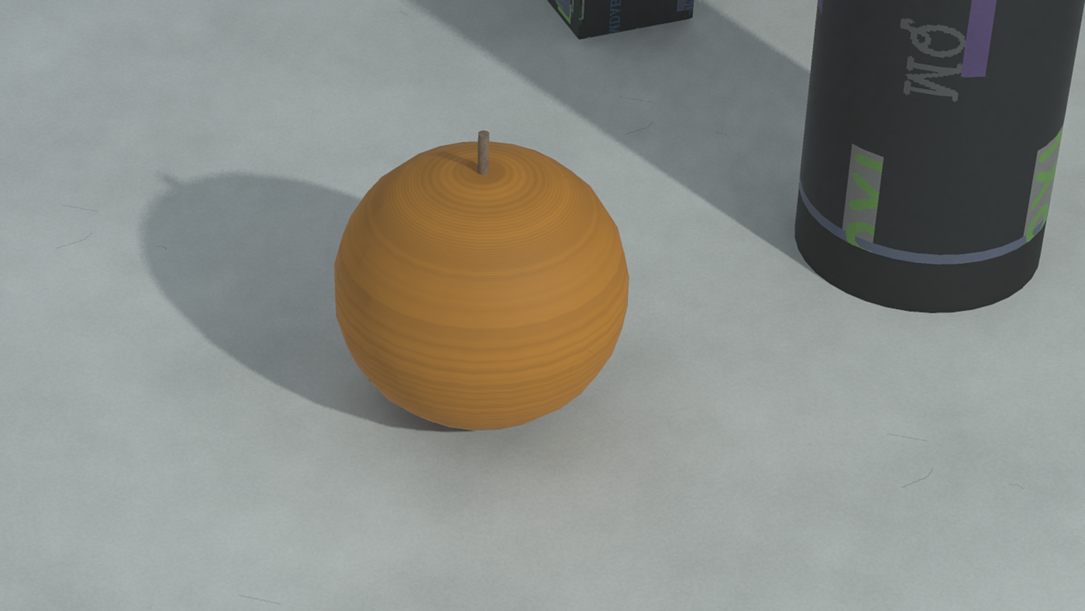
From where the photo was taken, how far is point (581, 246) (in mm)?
570

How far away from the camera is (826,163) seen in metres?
0.634

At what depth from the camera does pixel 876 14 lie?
0.600m

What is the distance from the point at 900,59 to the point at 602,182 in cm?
10.9

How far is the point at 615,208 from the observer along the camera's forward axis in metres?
0.674

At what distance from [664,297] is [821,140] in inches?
2.17

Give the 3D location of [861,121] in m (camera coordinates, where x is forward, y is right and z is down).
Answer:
(0.618, 0.076, -0.044)

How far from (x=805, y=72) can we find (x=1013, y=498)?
18.6 centimetres

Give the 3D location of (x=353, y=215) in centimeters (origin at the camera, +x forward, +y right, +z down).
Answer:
(58.7, -4.3, -2.0)

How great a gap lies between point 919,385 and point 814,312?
0.119ft

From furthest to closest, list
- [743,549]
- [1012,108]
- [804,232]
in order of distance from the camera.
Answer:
[804,232] > [1012,108] > [743,549]

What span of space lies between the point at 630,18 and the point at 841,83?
0.452ft

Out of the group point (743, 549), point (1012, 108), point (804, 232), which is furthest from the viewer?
point (804, 232)

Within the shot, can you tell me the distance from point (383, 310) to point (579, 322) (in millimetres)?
43

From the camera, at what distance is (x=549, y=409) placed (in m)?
0.583

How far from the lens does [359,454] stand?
1.940 ft

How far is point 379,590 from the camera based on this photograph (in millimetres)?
555

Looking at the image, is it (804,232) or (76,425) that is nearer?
(76,425)

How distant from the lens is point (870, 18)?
23.69 inches

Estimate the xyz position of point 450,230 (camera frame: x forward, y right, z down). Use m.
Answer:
(0.563, -0.020, -0.016)

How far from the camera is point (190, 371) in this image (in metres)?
0.615

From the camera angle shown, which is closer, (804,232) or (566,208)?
(566,208)

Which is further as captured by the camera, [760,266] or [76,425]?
[760,266]
